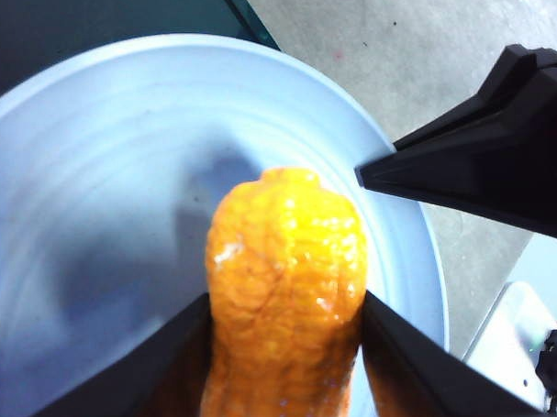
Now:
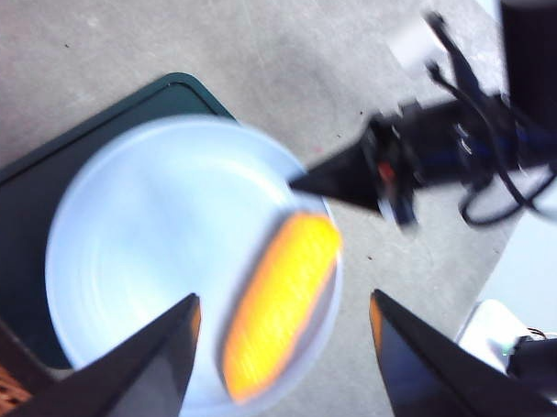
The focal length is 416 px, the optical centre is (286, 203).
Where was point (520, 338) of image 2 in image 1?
[551, 332]
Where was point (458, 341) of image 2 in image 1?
[483, 329]
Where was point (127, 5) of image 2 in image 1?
out of view
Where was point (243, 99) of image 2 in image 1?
out of view
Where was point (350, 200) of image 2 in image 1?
moved
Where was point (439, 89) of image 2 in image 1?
[482, 21]
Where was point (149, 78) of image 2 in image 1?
out of view
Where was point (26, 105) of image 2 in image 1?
out of view
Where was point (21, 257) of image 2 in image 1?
out of view
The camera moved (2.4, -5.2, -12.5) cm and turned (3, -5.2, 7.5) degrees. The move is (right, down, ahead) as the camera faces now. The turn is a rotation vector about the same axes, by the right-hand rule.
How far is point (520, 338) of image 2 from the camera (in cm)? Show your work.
Same point in image 1: (551, 332)
Lens distortion: small
With the camera's turn undone = (551, 332) rotated by (-3, 5.2, -7.5) degrees = (630, 324)
Parallax in x = 630 − 520 = 110 px
Pixels from centre = 630 − 286 = 344 px
Depth = (focal length × move right − pixels from centre × move ahead) / parallax = (416 × 2.4 − 344 × (-12.5)) / 110 = (998.4 − (-4300)) / 110 = 5298.4 / 110 = 48.2 cm
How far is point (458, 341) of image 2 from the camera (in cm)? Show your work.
Same point in image 1: (483, 329)
Lens distortion: small
With the camera's turn undone = (483, 329) rotated by (-3, 5.2, -7.5) degrees = (553, 329)
Parallax in x = 553 − 458 = 95 px
Pixels from centre = 553 − 286 = 267 px
Depth = (focal length × move right − pixels from centre × move ahead) / parallax = (416 × 2.4 − 267 × (-12.5)) / 95 = (998.4 − (-3337.5)) / 95 = 4335.9 / 95 = 45.6 cm
